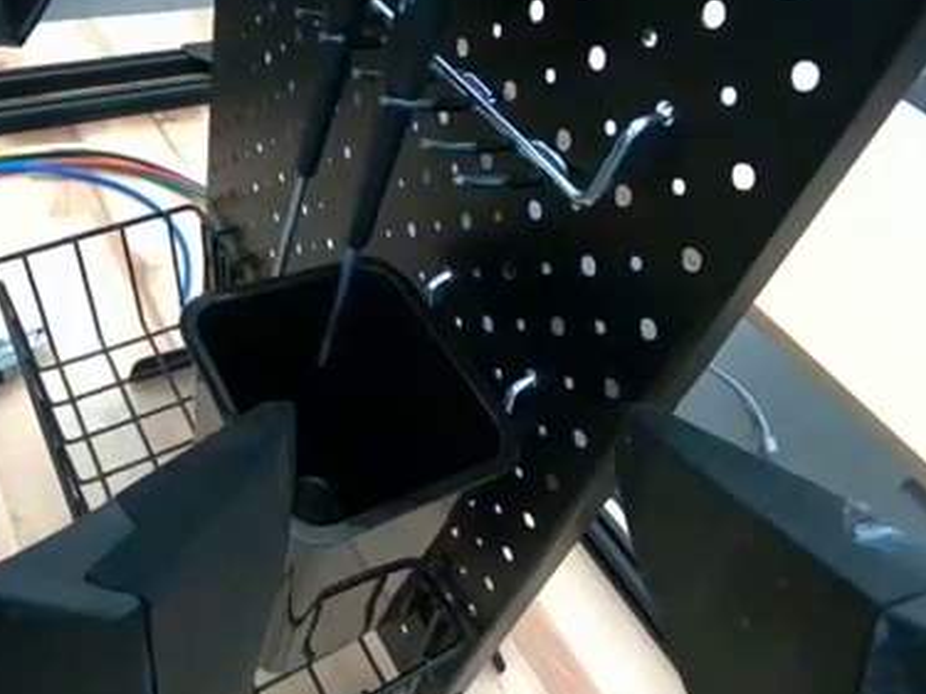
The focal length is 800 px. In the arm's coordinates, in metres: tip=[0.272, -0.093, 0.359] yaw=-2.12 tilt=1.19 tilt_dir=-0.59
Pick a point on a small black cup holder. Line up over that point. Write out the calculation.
Small black cup holder: at (339, 408)
Spot straight below the gripper: below the image
Offset right in the image ≈ -0.008 m
Offset up in the image ≈ 0.138 m
Image right, in the arm's axes = (cos(yaw), sin(yaw)) = (cos(-2.12), sin(-2.12)) = (-0.522, -0.853)
Image up, in the arm's axes = (-sin(yaw), cos(yaw)) = (0.853, -0.522)
Move = offset right × image right + offset up × image up = -0.008 × (-0.522, -0.853) + 0.138 × (0.853, -0.522) = (0.122, -0.065) m
New position = tip + move = (0.272, -0.093) + (0.122, -0.065) = (0.394, -0.158) m
Length of the move = √(0.122² + (-0.065)²) = 0.138 m
Lined up to begin with (within 0.02 m)? 0.138 ≥ 0.02, so no
